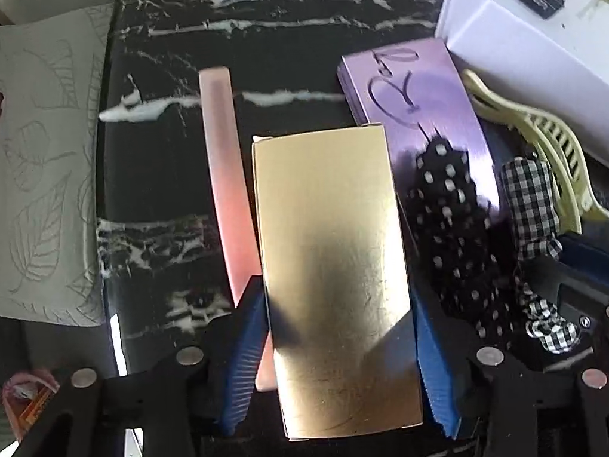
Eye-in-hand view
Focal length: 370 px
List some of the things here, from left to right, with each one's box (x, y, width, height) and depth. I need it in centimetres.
- pink stick: [199, 67, 77, 324]; 13.8 cm
- purple box: [337, 39, 162, 174]; 15.0 cm

